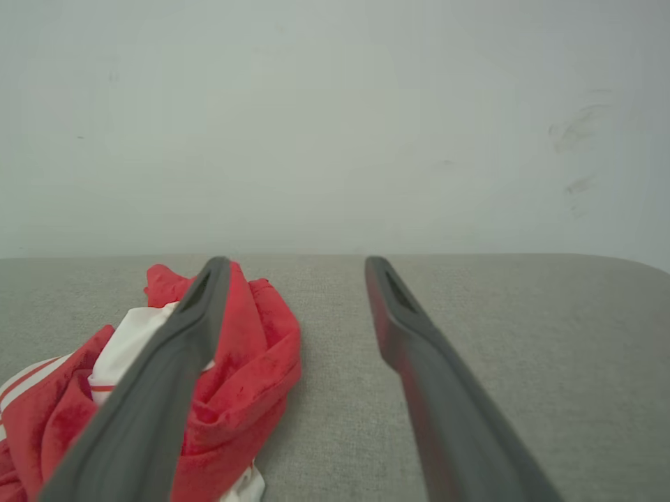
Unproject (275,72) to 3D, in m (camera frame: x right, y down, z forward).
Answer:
(-0.094, -0.285, 0.526)

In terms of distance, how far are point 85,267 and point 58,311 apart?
12.7cm

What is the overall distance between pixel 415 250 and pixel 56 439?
22.94 inches

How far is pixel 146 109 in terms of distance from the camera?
0.554 meters

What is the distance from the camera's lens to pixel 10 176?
617 millimetres

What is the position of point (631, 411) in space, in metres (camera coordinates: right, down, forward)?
(0.195, 0.106, 0.236)

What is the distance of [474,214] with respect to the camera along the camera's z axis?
61.9cm

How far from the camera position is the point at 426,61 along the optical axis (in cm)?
51.6

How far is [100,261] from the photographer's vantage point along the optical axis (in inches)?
18.73

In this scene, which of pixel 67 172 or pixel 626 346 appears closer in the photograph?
pixel 626 346

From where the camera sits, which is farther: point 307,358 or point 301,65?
point 301,65

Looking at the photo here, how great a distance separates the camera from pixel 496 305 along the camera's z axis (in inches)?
13.36

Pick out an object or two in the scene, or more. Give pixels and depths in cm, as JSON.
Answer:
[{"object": "garment", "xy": [240, 384], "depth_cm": 19.9}]

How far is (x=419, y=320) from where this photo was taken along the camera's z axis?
0.276 ft

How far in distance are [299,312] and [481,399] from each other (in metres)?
0.271

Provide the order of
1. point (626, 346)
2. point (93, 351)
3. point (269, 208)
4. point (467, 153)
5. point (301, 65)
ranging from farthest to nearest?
point (269, 208)
point (467, 153)
point (301, 65)
point (626, 346)
point (93, 351)

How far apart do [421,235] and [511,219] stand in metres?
0.151

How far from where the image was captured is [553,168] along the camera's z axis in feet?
1.897
